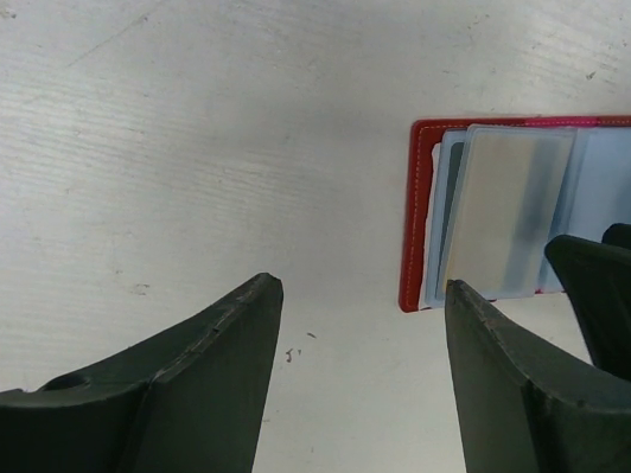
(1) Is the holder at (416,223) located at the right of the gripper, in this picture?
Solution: Yes
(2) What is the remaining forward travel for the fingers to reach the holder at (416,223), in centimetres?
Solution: 8.7 cm
